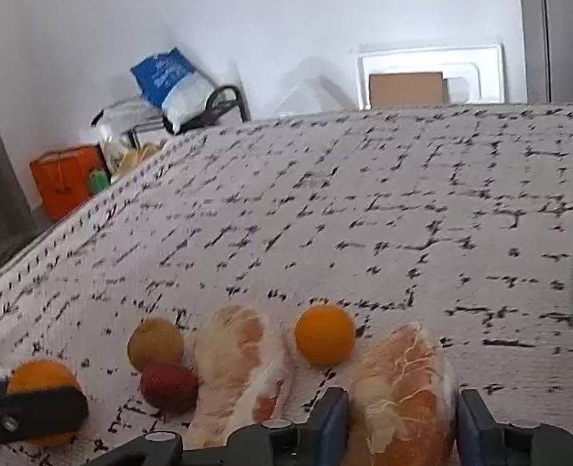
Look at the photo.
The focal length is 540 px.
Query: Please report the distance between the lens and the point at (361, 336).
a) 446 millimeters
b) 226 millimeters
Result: b) 226 millimeters
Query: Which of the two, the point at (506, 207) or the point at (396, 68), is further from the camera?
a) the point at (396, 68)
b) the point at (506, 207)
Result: a) the point at (396, 68)
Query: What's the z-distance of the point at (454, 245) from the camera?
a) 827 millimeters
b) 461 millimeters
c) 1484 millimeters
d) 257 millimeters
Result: d) 257 millimeters
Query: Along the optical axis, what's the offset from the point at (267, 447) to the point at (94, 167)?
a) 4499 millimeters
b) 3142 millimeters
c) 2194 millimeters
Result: c) 2194 millimeters
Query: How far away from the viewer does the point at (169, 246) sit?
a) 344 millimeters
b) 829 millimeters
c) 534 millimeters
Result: a) 344 millimeters
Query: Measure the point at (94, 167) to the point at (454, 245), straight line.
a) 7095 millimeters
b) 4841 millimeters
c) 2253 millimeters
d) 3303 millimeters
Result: c) 2253 millimeters
